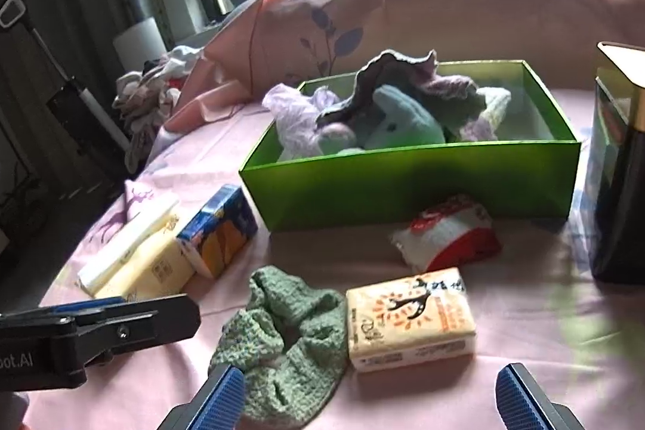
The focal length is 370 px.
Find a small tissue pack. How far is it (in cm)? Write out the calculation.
Pixel: (410, 322)
Edge pixels: (347, 332), (471, 310)
Size in the image = sqrt((471 - 347)^2 + (332 - 310)^2) = 126 px
Physical size: about 7.2 cm
Depth = focal length * physical size / size in the image = 370 * 7.2 / 126 = 21.1 cm
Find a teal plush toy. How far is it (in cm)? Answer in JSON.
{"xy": [401, 125], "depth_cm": 26.5}
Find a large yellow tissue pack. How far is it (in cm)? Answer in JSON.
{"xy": [136, 259], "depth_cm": 26.4}
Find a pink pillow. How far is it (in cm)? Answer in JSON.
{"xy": [494, 9], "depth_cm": 44.7}
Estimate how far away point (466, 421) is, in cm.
18.2
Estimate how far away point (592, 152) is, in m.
0.230
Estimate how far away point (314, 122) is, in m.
0.326
